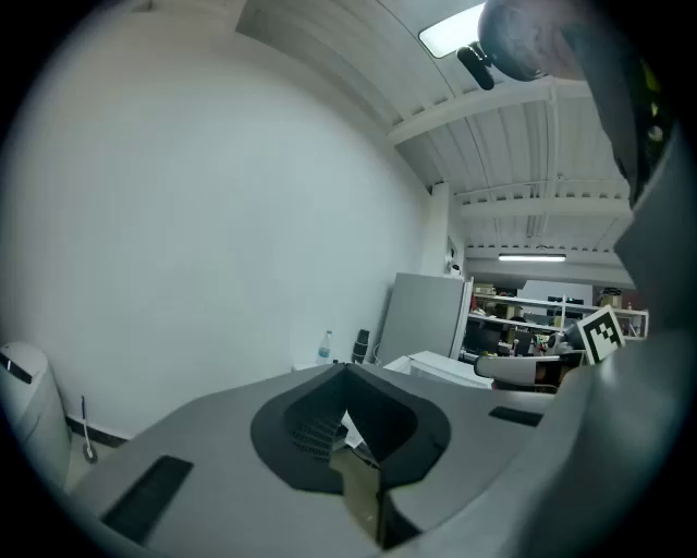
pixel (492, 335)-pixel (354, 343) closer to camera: pixel (354, 343)
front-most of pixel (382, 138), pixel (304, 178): pixel (304, 178)
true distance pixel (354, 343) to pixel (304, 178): 113 centimeters
